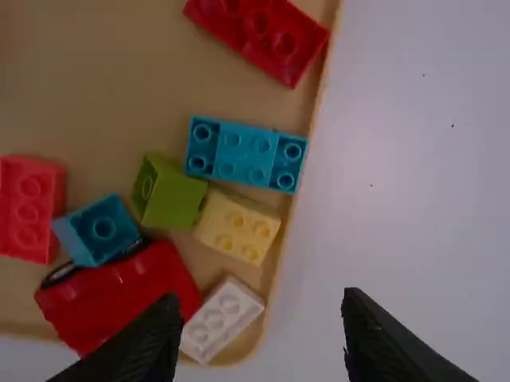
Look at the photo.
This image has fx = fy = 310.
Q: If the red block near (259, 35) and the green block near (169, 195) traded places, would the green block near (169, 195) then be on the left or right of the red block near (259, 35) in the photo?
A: right
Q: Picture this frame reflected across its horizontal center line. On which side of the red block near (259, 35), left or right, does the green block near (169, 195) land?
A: left
